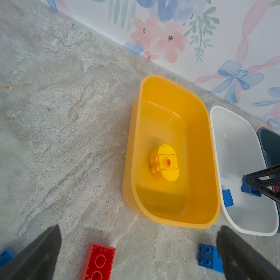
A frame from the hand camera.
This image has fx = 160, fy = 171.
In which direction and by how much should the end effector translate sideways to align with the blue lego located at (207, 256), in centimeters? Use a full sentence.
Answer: The left-right offset of the blue lego located at (207, 256) with respect to the end effector is 11.8 centimeters right.
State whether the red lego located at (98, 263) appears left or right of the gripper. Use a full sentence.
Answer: To line up with the red lego located at (98, 263), the gripper must shift left.
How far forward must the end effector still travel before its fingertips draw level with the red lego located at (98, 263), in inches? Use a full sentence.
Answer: The gripper's remaining advance to be level with the red lego located at (98, 263) is 2.3 inches.
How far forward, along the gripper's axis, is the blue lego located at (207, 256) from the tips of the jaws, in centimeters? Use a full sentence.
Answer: The forward offset of the blue lego located at (207, 256) from the gripper's fingertips along the gripper's axis is 10.2 centimeters.
